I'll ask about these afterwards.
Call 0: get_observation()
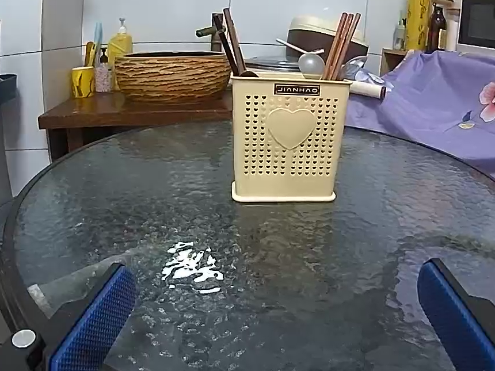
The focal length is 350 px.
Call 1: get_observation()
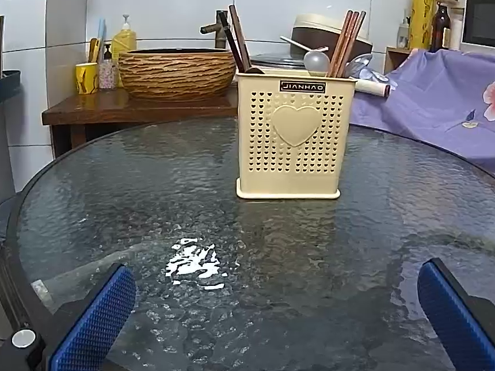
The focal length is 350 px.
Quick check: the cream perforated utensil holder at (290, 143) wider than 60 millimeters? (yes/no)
Yes
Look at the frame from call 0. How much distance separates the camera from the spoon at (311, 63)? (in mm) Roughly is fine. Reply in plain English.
Looks like 464 millimeters.
